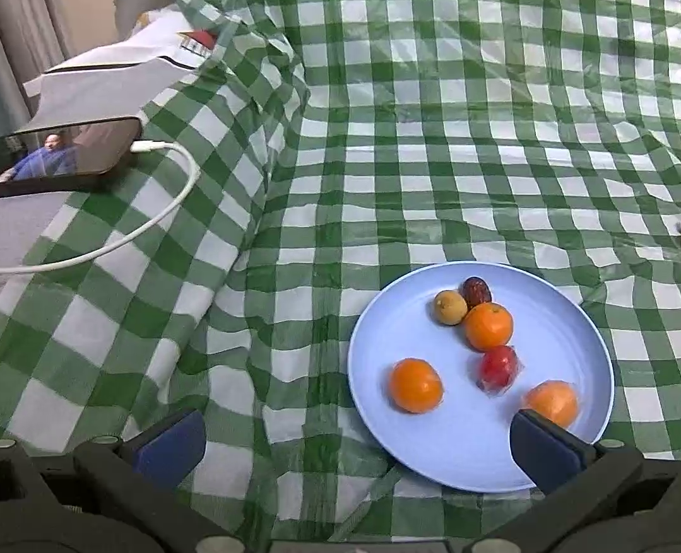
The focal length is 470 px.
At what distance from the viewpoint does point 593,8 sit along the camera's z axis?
0.517 meters

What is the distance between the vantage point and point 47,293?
0.226m

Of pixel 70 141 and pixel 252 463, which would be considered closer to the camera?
pixel 252 463

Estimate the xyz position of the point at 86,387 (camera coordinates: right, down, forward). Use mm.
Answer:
(-135, 57, 217)

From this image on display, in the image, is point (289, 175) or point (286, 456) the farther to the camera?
point (289, 175)

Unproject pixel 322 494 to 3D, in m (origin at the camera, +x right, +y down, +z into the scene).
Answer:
(-0.012, 0.137, 0.274)

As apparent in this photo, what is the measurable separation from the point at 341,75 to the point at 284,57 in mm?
109

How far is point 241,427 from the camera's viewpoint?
0.267 m

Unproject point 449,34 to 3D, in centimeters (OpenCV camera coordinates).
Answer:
(14.3, -32.7, 55.7)

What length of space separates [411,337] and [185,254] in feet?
0.598

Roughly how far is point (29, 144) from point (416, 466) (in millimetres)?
368

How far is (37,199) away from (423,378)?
29.2cm

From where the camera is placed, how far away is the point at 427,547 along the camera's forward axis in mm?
59

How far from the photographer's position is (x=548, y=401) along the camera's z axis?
28.4 centimetres

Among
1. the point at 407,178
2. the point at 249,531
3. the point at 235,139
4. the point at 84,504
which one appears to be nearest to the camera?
the point at 84,504

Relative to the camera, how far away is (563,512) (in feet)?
0.209

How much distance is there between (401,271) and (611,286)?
20.0 centimetres

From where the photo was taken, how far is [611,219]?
0.450m

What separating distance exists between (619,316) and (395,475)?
250 millimetres

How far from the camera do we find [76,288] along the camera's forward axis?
24.1 centimetres

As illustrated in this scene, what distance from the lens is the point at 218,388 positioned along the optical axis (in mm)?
277

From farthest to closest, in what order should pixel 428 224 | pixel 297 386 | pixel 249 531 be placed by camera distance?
pixel 428 224 → pixel 297 386 → pixel 249 531

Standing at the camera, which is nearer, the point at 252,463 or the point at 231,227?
the point at 252,463
